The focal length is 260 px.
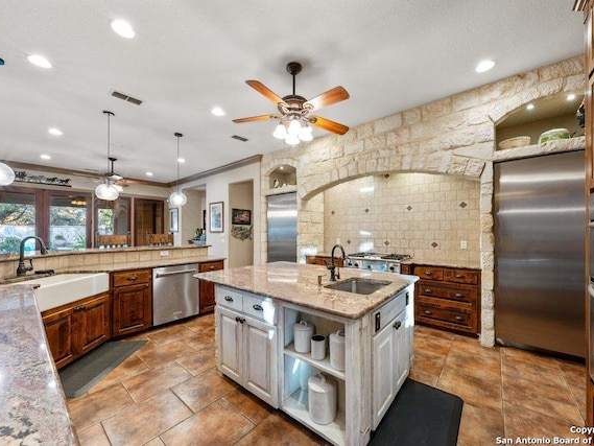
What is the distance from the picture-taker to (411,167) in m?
3.29

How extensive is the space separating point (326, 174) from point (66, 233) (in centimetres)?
698

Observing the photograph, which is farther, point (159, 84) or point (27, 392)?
point (159, 84)

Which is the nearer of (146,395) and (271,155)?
(146,395)

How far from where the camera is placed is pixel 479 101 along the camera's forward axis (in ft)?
9.21

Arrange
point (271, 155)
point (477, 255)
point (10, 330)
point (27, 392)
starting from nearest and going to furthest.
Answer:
point (27, 392) → point (10, 330) → point (477, 255) → point (271, 155)

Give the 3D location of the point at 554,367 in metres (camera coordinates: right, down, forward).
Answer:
(2.46, 1.37, 2.33)

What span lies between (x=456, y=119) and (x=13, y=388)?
3831 mm

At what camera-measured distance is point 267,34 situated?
2.09m

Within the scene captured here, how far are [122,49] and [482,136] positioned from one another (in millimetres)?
3662

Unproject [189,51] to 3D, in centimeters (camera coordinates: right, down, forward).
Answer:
(-94, -151, 229)

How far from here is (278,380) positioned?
1825mm

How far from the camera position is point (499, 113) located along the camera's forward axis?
2677mm

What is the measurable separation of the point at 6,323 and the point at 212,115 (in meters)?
3.09

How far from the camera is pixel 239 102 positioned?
10.5 feet

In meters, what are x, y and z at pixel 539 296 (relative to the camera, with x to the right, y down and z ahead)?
(2.49, 0.75, 2.52)

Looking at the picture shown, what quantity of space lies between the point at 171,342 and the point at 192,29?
10.4ft

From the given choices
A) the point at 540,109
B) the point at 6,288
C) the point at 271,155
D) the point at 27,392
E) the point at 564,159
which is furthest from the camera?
the point at 271,155

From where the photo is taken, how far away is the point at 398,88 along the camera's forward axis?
286 cm

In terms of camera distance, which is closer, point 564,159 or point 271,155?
point 564,159

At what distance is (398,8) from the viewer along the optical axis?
1.82 meters

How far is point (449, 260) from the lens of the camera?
3573mm

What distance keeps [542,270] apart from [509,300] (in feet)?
1.46
